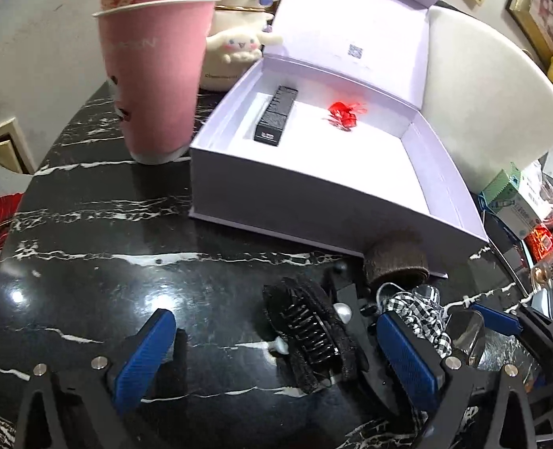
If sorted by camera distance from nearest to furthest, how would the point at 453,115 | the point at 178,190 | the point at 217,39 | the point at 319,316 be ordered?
the point at 319,316 → the point at 178,190 → the point at 217,39 → the point at 453,115

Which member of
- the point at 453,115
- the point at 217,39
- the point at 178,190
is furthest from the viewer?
the point at 453,115

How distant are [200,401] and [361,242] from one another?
5.52 inches

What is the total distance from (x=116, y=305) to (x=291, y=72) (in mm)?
304

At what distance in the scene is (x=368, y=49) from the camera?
0.25m

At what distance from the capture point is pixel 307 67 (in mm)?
257

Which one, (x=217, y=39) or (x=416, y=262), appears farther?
(x=217, y=39)

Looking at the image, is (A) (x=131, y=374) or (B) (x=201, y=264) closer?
(A) (x=131, y=374)

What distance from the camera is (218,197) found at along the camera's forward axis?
0.477 feet

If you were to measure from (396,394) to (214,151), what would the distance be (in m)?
0.17

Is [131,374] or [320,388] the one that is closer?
[131,374]

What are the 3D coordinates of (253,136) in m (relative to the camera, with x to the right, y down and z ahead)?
(-0.021, -0.083, 0.218)

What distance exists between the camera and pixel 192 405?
94mm

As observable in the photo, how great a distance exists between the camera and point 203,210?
0.16 metres

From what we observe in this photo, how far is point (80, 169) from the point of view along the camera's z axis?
0.543 feet

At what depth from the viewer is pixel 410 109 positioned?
0.888 feet

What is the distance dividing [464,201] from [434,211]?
0.139 ft

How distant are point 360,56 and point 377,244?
0.854ft

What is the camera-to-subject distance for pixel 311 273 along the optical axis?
0.16 metres

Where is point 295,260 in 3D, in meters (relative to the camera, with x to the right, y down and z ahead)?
(0.013, 0.024, 0.159)

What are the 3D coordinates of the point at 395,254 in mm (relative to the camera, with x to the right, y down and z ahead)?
(74, 18, 136)

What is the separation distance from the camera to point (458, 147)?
0.27 metres

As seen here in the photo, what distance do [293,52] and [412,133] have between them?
189 millimetres
